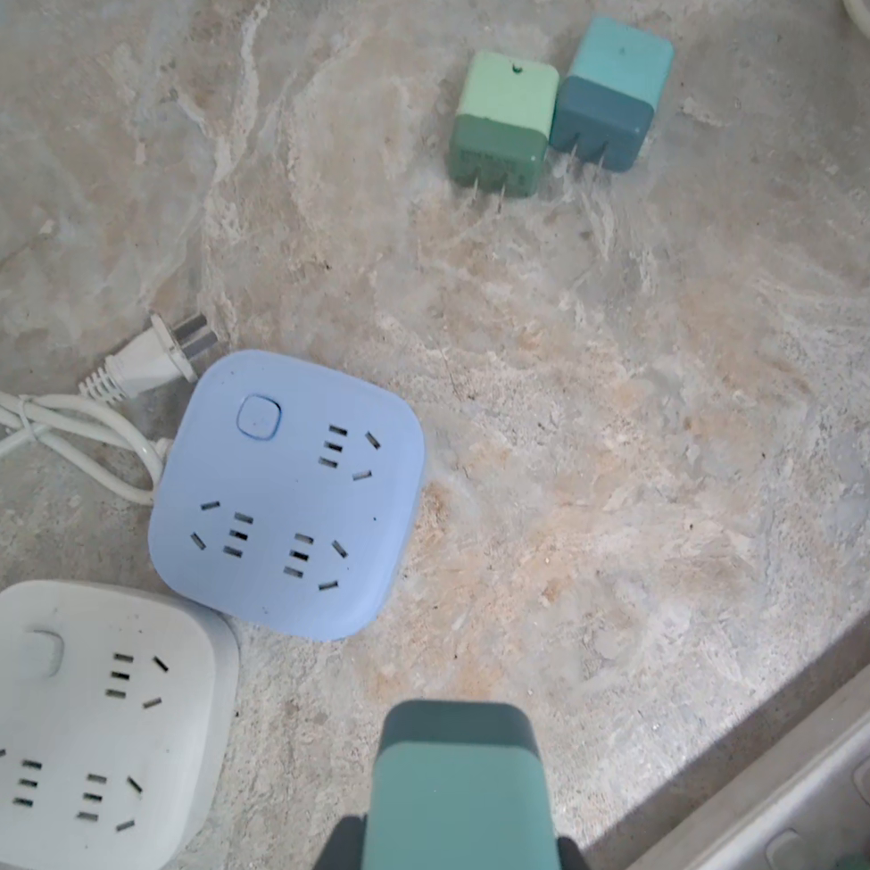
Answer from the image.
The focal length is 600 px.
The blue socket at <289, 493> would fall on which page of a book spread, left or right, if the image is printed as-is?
Left
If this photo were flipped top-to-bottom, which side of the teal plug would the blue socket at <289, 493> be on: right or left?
Left
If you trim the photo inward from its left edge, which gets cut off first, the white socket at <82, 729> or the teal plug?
The white socket
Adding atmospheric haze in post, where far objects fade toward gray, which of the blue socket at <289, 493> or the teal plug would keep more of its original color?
The teal plug
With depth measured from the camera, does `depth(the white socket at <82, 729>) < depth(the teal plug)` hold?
No
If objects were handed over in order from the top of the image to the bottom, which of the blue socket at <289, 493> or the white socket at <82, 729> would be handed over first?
The blue socket
